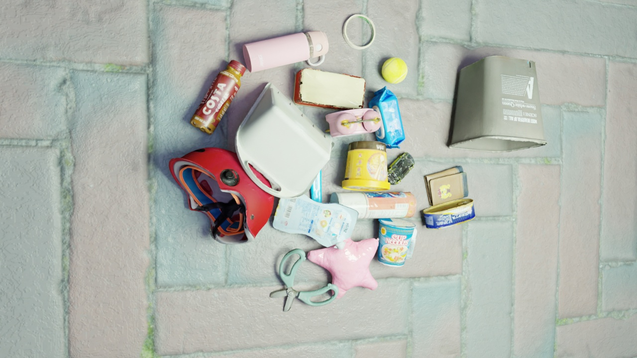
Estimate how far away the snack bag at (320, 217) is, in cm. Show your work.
Edge pixels: (276, 206), (352, 231)
Real span parallel to the image plane ≈ 19.2 cm
Span in pixels = sqrt((352 - 276)^2 + (231 - 206)^2) = 80 px
Focal length ≈ 460 px
Depth = focal length * real span / span in pixels = 460 * 19.2 / 80 = 110.4 cm
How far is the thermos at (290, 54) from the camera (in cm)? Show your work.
Edge pixels: (243, 57), (328, 44)
Real span parallel to the image plane ≈ 20.4 cm
Span in pixels = sqrt((328 - 243)^2 + (57 - 44)^2) = 86 px
Depth = focal length * real span / span in pixels = 460 * 20.4 / 86 = 109.1 cm
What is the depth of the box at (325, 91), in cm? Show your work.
Edge pixels: (294, 84), (364, 94)
Real span parallel to the image plane ≈ 17.2 cm
Span in pixels = sqrt((364 - 294)^2 + (94 - 84)^2) = 71 px
Depth = focal length * real span / span in pixels = 460 * 17.2 / 71 = 111.4 cm
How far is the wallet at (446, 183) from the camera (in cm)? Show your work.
Edge pixels: (426, 190), (467, 179)
Real span parallel to the image plane ≈ 11.6 cm
Span in pixels = sqrt((467 - 426)^2 + (190 - 179)^2) = 42 px
Depth = focal length * real span / span in pixels = 460 * 11.6 / 42 = 127.0 cm
